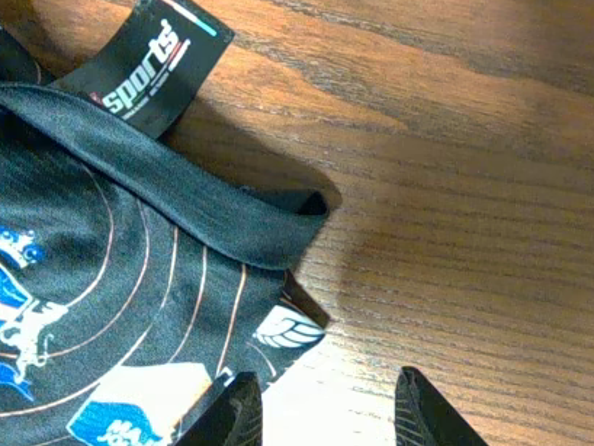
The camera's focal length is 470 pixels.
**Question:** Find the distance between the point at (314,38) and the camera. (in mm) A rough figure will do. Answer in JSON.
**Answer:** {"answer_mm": 135}

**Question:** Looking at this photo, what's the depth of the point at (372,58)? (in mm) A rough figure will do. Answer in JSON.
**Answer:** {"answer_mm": 133}

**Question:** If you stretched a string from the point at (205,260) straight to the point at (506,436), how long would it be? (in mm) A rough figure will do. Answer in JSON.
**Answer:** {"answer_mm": 100}

